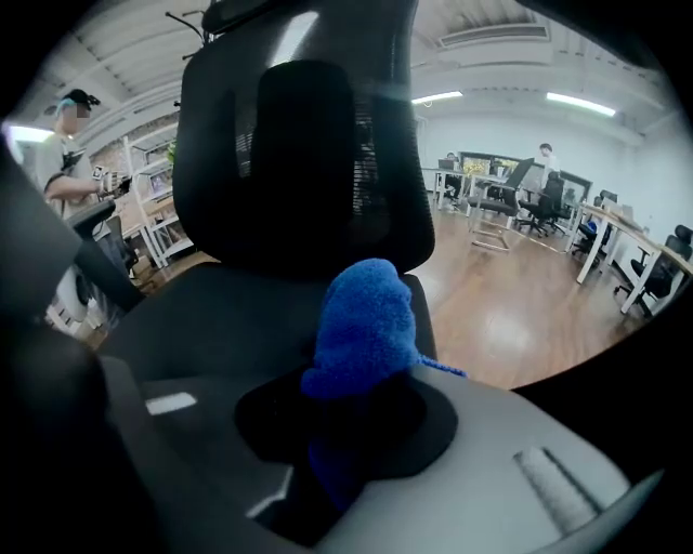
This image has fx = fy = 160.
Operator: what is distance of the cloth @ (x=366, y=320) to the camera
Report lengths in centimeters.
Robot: The cloth @ (x=366, y=320) is at a depth of 8.9 centimeters.
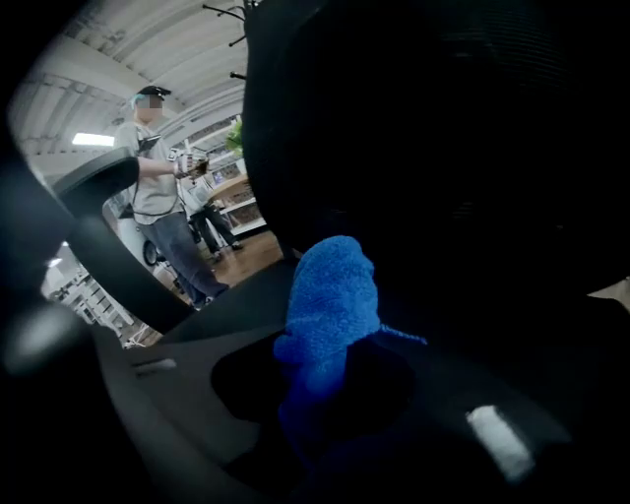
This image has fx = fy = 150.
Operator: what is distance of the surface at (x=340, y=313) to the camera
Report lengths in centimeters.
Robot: The surface at (x=340, y=313) is at a depth of 7.3 centimeters.
